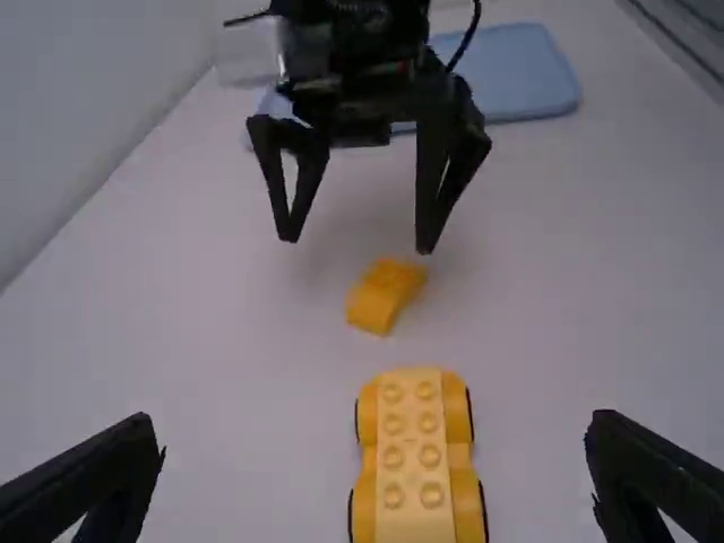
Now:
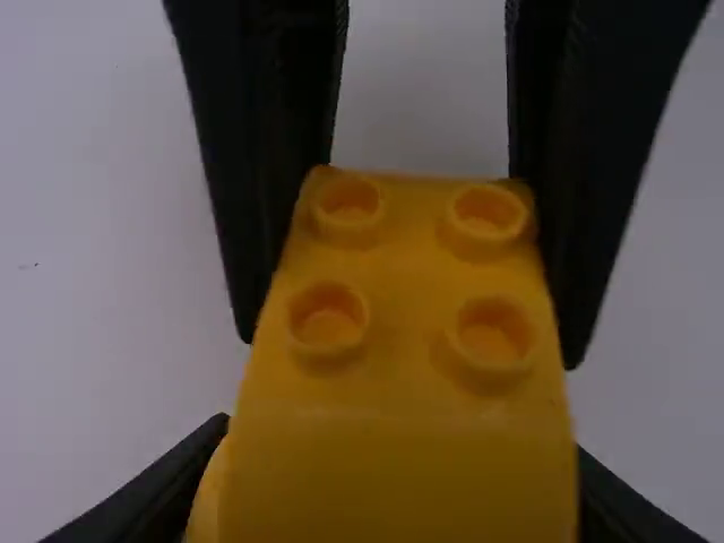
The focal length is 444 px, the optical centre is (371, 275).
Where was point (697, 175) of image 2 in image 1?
[652, 321]
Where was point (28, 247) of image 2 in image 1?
[289, 385]
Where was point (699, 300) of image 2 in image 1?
[644, 402]
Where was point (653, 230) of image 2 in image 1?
[620, 360]
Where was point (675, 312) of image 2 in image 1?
[629, 410]
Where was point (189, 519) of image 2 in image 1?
on the gripper
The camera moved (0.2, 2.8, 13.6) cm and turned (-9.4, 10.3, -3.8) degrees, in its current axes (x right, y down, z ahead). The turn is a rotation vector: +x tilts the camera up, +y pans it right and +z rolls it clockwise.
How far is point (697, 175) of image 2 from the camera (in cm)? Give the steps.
In image 1: (652, 321)
Lens distortion: small
Without the rotation = (652, 321) rotated by (9.4, -10.3, 3.8) degrees = (548, 261)
Disparity in x = 548 - 697 = -149 px
Pixels from centre = 548 - 371 = 177 px
Depth = (focal length · move right - pixels from centre · move ahead) / disparity = (444 · 0.2 - 177 · 13.6) / (-149) = (88.8 - 2407.2) / (-149) = -2318.4 / (-149) = 15.6 cm
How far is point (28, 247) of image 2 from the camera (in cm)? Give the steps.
In image 1: (289, 385)
Lens distortion: small
Without the rotation = (289, 385) rotated by (9.4, -10.3, 3.8) degrees = (201, 305)
Disparity in x = 201 - 28 = 173 px
Pixels from centre = 201 - 371 = -170 px
Depth = (focal length · move right - pixels from centre · move ahead) / disparity = (444 · 0.2 - (-170) · 13.6) / 173 = (88.8 - (-2312)) / 173 = 2400.8 / 173 = 13.9 cm
